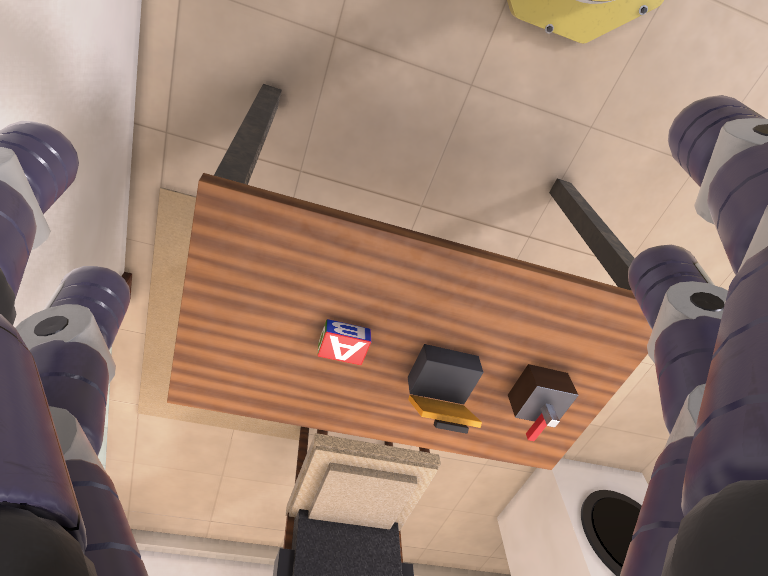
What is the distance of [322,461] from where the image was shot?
1989 mm

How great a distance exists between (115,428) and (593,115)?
248.8cm

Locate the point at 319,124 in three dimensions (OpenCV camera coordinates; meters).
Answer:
(-0.213, -0.540, 1.709)

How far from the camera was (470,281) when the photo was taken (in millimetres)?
1174

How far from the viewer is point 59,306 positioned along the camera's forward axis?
0.612 feet

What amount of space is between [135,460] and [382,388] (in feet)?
6.281

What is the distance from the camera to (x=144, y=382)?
7.625ft

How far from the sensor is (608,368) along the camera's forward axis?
136.0cm

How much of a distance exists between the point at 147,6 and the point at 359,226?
1.014 meters

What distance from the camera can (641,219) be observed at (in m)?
1.982

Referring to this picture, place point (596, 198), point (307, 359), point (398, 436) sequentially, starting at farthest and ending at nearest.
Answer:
point (596, 198) → point (398, 436) → point (307, 359)

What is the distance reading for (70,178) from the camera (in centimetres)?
17.9

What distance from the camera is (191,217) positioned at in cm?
186.7

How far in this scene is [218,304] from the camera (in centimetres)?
117.5

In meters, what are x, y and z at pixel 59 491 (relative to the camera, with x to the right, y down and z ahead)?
(-0.042, 0.027, 0.068)

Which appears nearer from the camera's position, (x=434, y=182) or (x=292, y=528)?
(x=434, y=182)

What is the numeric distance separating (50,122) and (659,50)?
1714mm

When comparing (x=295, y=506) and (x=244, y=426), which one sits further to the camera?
(x=244, y=426)

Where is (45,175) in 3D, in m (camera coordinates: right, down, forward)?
(-0.106, -0.035, 0.162)

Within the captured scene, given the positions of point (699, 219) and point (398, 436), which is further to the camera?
point (699, 219)

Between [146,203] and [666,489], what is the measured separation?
6.471 feet

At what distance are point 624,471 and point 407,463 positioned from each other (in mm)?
1568

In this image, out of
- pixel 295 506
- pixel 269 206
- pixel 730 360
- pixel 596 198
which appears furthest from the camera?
pixel 295 506
